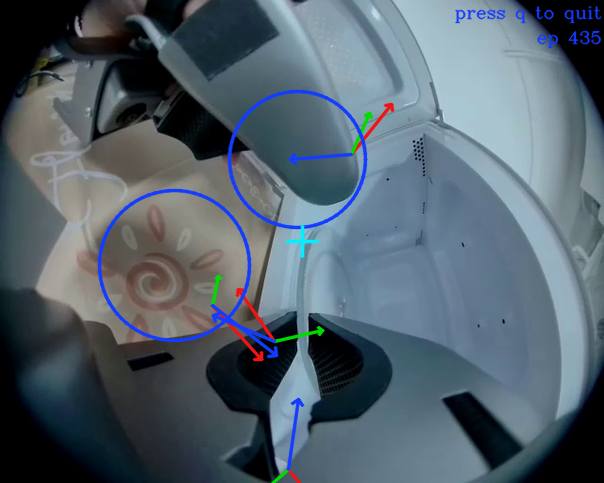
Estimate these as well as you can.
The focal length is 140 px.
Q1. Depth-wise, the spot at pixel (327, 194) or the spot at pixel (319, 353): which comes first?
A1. the spot at pixel (327, 194)

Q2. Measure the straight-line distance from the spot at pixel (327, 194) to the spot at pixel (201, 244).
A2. 11.5 cm

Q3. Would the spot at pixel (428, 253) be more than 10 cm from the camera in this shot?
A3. yes

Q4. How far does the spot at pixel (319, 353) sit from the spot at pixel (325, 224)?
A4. 18.5 cm

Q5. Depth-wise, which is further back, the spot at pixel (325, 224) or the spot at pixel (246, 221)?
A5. the spot at pixel (325, 224)

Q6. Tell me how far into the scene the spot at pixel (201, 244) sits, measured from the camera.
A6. 11.3 cm

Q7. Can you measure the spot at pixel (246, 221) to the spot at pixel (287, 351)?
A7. 14.0 cm

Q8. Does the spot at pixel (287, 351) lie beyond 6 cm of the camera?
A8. yes

